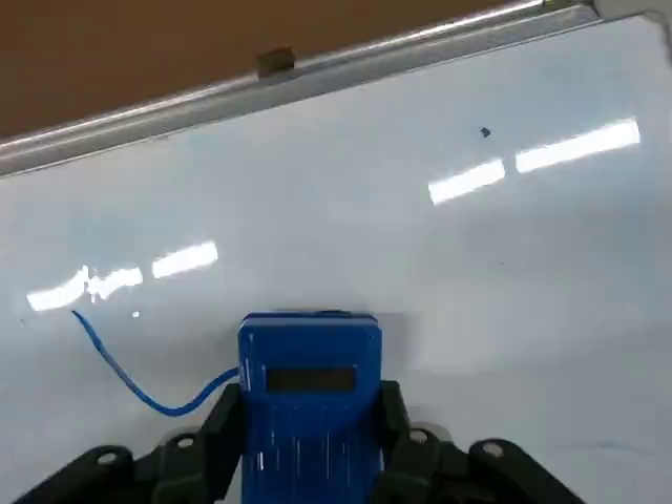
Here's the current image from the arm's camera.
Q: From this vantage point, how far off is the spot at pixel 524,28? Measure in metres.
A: 0.165 m
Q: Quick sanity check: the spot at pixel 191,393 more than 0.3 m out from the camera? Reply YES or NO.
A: NO
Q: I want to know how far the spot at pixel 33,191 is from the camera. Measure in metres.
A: 0.185 m
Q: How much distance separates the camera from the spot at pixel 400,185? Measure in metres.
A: 0.172 m
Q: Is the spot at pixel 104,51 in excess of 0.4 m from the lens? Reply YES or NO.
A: NO
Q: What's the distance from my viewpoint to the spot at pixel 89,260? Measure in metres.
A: 0.183 m
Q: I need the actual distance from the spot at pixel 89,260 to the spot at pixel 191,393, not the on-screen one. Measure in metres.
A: 0.076 m
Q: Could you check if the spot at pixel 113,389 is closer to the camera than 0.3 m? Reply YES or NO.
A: YES
